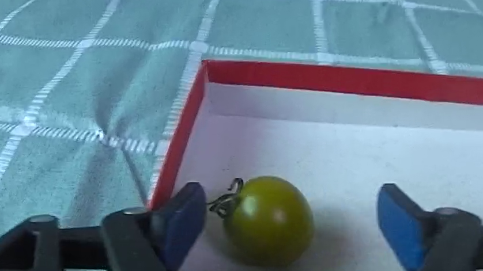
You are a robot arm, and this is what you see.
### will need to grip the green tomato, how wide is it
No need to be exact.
~3 cm

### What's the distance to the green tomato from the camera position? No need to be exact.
~14 cm

